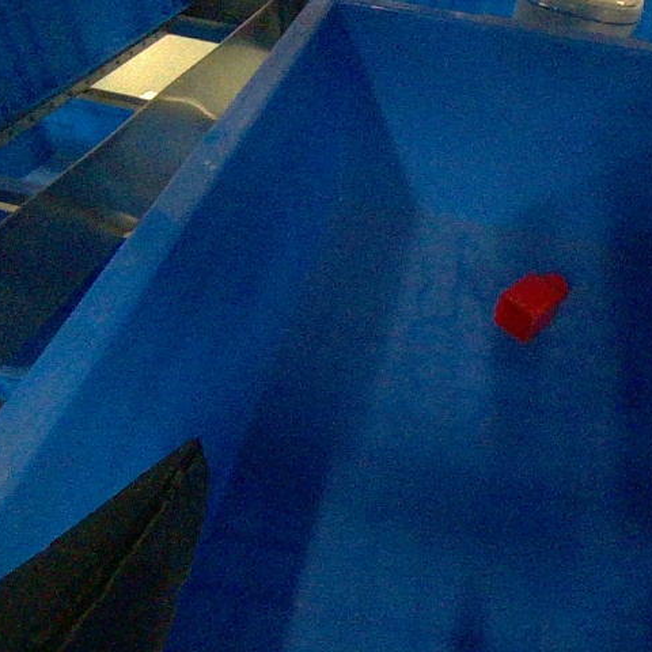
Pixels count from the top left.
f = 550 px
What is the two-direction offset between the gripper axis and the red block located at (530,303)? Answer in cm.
Right by 9.4 centimetres; down by 10.9 centimetres.
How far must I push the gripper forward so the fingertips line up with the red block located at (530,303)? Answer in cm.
28.5 centimetres.
